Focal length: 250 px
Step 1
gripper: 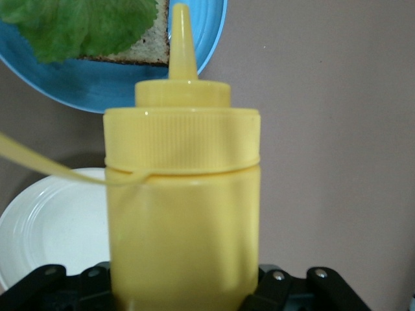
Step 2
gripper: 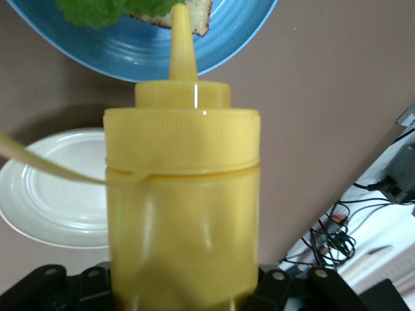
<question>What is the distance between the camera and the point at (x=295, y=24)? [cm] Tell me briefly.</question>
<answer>About 24.2 cm.</answer>
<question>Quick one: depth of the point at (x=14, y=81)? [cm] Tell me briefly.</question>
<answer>Somewhere near 20.1 cm.</answer>
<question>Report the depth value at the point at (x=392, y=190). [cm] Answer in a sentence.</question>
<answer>It's about 49.8 cm away.</answer>
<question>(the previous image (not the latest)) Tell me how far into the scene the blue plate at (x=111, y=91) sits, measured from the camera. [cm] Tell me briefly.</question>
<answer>About 23.3 cm.</answer>
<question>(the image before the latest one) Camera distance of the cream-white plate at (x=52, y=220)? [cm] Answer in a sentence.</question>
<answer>I'd say 25.9 cm.</answer>
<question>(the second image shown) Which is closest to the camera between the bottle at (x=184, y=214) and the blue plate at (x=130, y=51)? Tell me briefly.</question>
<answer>Going with the bottle.</answer>
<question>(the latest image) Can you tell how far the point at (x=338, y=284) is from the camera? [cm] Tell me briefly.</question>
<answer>Looks like 9.5 cm.</answer>
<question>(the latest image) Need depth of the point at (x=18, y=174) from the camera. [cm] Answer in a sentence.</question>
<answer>I'd say 24.1 cm.</answer>
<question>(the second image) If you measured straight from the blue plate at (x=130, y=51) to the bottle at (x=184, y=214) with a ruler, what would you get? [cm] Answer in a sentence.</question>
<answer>It's about 18.1 cm.</answer>
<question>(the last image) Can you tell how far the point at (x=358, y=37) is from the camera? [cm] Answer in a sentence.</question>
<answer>The depth is 27.3 cm.</answer>
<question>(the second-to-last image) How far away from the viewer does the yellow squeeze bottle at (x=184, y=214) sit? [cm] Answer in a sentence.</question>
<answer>The yellow squeeze bottle at (x=184, y=214) sits about 7.3 cm away.</answer>
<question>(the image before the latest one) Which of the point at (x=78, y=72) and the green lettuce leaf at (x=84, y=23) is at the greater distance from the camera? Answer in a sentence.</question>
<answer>I think the point at (x=78, y=72).</answer>
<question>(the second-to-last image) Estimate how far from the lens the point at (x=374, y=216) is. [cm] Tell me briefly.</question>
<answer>Roughly 33.8 cm from the viewpoint.</answer>
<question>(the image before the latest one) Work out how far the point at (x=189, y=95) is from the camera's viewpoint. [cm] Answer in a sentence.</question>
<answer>It's about 8.3 cm away.</answer>
